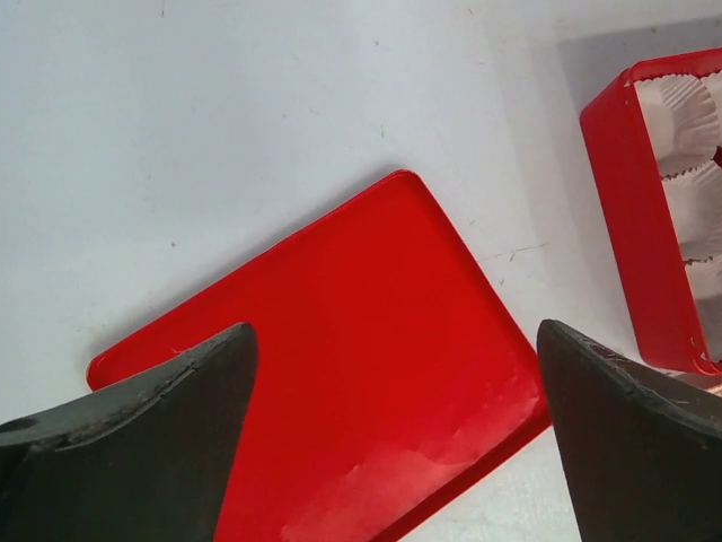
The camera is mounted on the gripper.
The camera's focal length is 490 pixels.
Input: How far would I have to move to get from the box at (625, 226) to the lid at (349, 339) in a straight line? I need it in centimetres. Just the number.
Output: 20.3
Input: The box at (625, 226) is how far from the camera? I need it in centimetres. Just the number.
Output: 31.7
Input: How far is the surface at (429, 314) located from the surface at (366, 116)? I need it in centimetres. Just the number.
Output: 14.7
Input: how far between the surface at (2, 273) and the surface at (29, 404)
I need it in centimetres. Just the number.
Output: 8.6
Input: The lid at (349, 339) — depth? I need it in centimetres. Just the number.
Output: 32.7
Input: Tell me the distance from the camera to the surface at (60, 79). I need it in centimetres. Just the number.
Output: 34.6
